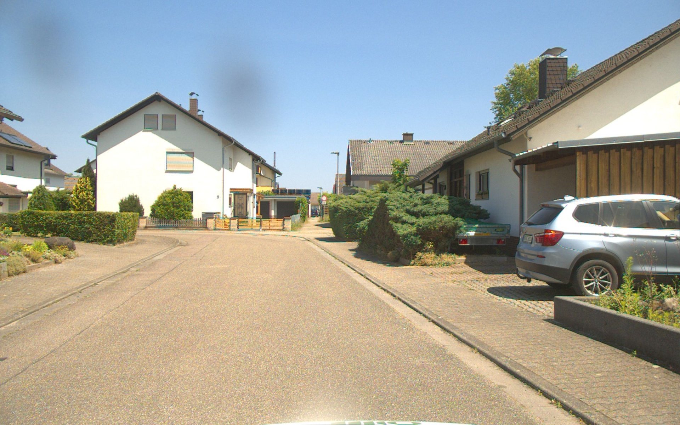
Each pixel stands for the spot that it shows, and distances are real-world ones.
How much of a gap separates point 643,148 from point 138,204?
35.1 m

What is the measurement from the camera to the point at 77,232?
21.3 m

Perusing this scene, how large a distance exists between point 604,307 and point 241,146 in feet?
136

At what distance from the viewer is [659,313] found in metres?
6.60

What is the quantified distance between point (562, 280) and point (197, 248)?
16415 mm

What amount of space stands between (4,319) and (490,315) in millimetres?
7026

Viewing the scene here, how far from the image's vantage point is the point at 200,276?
13396 mm

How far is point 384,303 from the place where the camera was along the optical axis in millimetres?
9767

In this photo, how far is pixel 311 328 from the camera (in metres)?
7.61

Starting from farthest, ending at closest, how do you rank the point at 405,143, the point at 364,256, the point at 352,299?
the point at 405,143 → the point at 364,256 → the point at 352,299

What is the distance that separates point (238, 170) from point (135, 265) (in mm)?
32152

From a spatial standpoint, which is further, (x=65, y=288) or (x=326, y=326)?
(x=65, y=288)

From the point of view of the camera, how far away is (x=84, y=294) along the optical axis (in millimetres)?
10783

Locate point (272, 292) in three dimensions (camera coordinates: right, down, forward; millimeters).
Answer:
(-1362, 1480, 10626)

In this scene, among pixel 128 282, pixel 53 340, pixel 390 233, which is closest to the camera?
pixel 53 340

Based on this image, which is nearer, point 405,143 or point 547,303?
point 547,303

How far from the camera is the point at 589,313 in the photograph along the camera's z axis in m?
7.19

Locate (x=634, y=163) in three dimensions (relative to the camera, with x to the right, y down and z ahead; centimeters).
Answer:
(635, -96, 1257)

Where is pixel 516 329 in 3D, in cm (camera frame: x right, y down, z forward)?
(221, 148, 738)

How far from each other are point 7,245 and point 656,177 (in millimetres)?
15580

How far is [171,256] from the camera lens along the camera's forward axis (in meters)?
19.7

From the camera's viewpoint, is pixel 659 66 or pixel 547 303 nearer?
pixel 547 303

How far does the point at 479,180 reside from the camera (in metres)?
21.7
